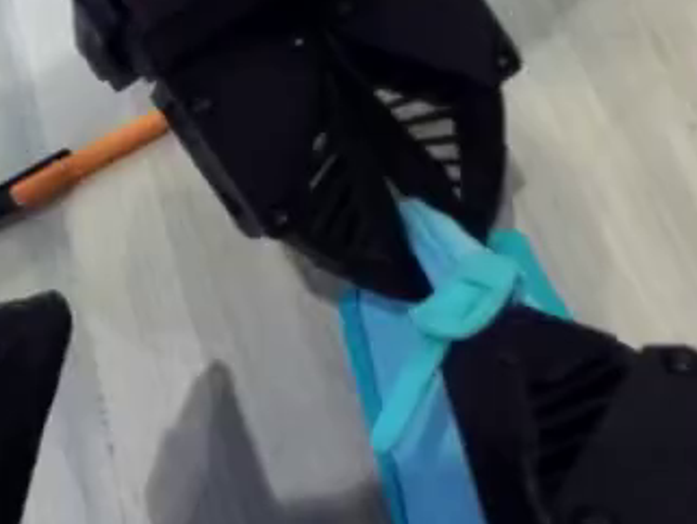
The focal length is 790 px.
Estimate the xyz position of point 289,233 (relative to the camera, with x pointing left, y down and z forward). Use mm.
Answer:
(16, -7, 209)

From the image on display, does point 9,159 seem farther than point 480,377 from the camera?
Yes

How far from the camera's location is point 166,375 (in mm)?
321

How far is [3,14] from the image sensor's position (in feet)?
1.222

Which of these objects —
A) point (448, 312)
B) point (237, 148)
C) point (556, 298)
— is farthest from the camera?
point (556, 298)

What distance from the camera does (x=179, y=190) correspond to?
1.111 ft

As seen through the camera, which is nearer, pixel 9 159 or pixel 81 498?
pixel 81 498

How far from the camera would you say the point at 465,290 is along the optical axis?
224mm

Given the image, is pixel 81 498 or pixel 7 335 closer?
pixel 7 335

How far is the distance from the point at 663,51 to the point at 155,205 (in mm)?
213

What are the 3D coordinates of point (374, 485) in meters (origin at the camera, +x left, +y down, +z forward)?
(-0.009, 0.083, 0.301)

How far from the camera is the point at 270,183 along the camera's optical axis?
0.664ft

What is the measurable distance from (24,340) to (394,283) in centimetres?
10.8

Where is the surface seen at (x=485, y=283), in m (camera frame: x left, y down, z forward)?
(-0.037, 0.006, 0.226)

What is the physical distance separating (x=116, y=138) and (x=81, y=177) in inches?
0.97

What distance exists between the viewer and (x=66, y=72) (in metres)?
0.360

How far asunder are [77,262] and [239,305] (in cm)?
7.8

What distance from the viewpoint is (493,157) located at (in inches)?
9.14

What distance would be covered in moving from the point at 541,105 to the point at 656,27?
0.053 metres

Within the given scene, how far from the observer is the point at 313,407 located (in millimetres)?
310

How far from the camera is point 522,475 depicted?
0.131 meters

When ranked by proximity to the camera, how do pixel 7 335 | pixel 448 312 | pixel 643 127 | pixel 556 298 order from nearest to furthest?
1. pixel 7 335
2. pixel 448 312
3. pixel 556 298
4. pixel 643 127

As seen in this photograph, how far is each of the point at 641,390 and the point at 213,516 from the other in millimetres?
209
